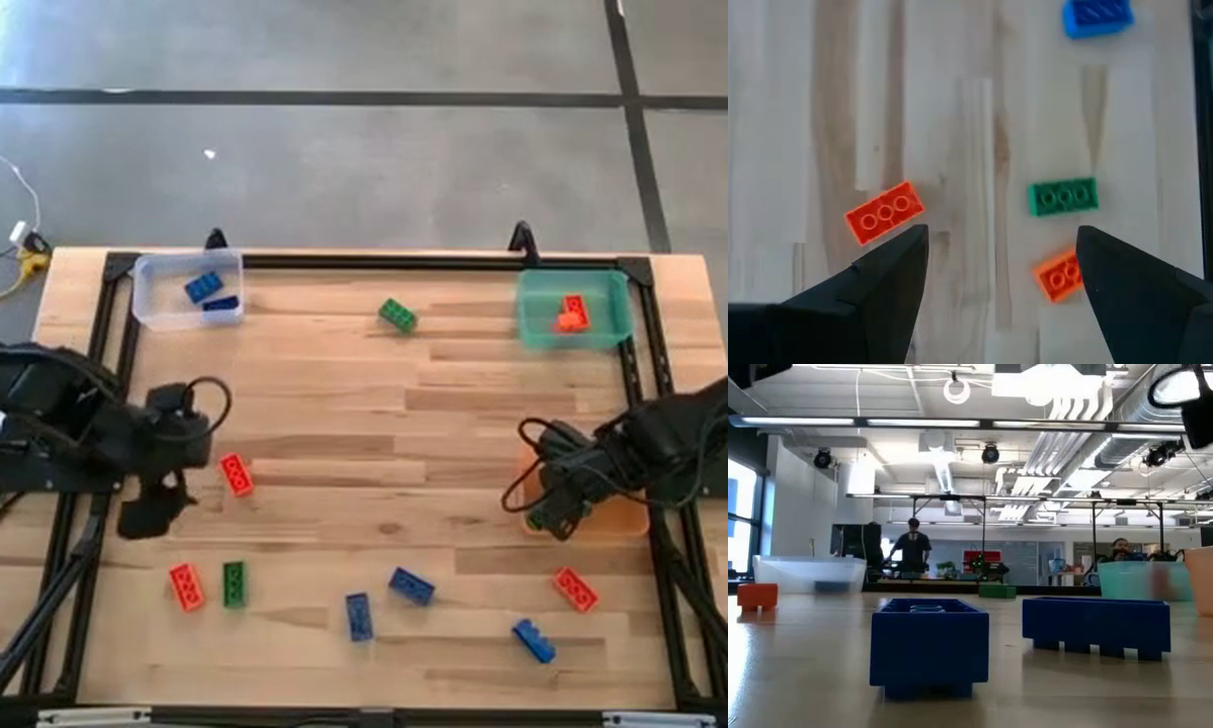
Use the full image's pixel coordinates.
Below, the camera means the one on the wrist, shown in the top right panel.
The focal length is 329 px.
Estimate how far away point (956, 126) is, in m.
0.333
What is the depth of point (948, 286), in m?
0.325
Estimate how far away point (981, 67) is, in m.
0.338
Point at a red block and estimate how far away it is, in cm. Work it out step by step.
Pixel: (884, 211)
Endpoints: (851, 232), (918, 194)
Size in the image = sqrt((918 - 851)^2 + (232 - 194)^2) = 77 px
Actual size: about 6.7 cm
Depth = focal length * actual size / size in the image = 329 * 6.7 / 77 = 28.6 cm
